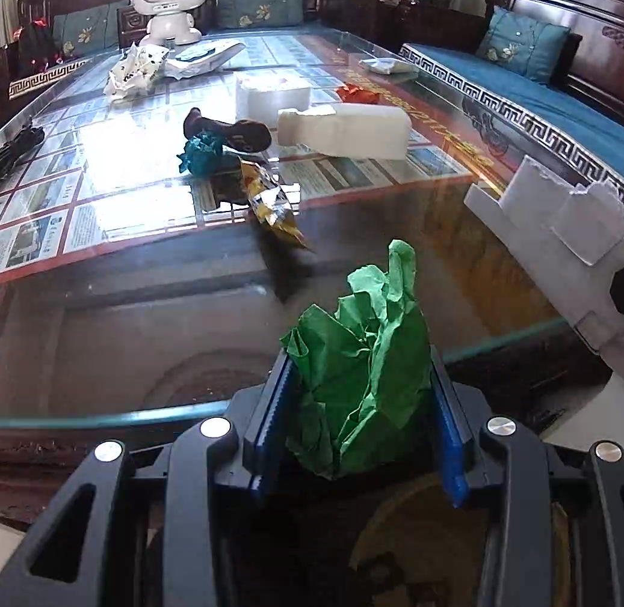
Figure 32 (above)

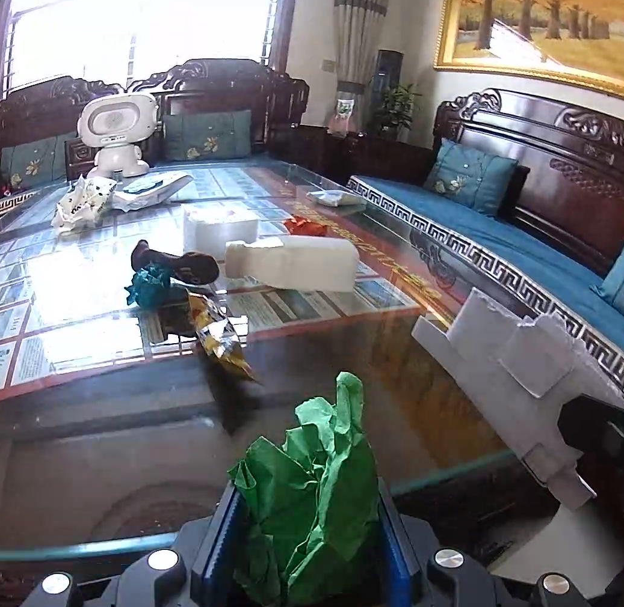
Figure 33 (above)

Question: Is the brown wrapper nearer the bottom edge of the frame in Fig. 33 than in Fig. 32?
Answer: yes

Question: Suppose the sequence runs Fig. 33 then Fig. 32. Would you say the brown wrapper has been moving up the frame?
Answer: yes

